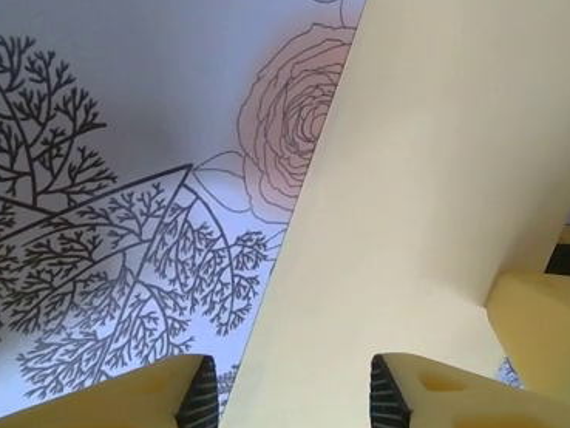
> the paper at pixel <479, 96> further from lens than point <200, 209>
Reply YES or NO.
YES.
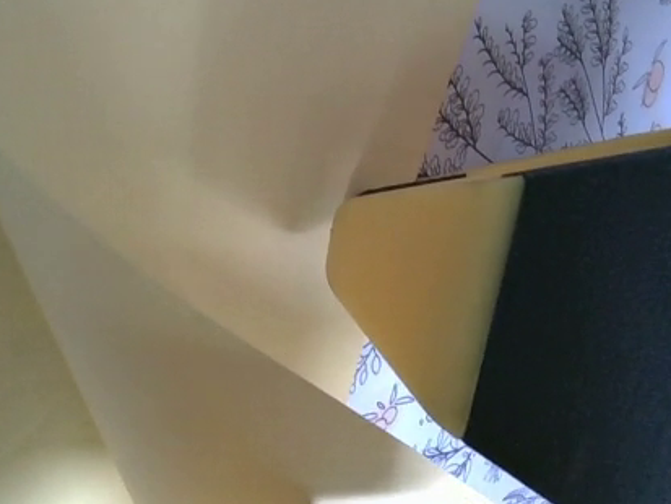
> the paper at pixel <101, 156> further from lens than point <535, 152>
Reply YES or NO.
NO.
